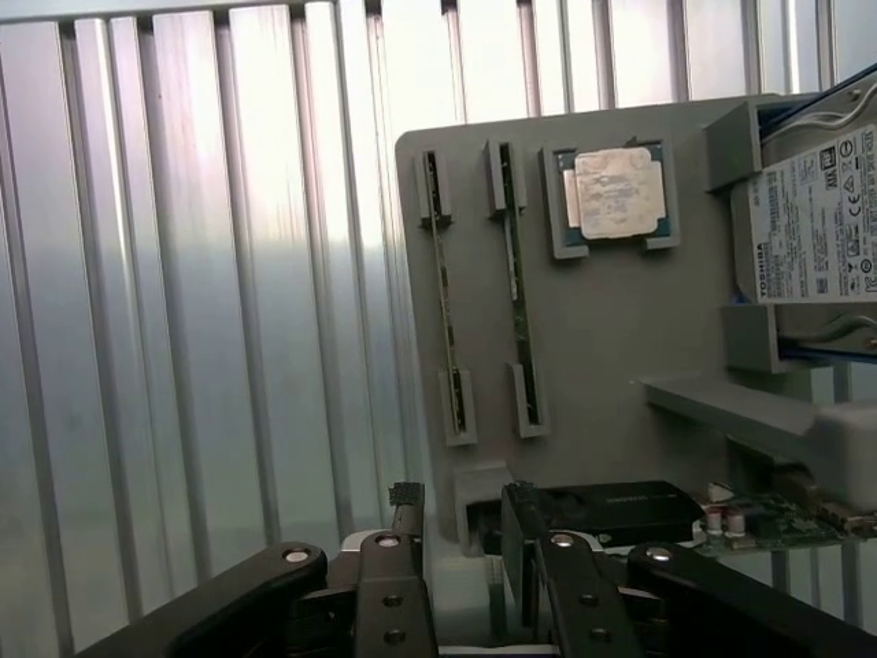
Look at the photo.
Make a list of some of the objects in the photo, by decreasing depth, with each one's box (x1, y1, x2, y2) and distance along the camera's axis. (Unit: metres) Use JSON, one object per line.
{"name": "gray plastic tray", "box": [396, 99, 741, 536], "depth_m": 0.282}
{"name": "computer processor chip", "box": [574, 147, 666, 240], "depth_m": 0.266}

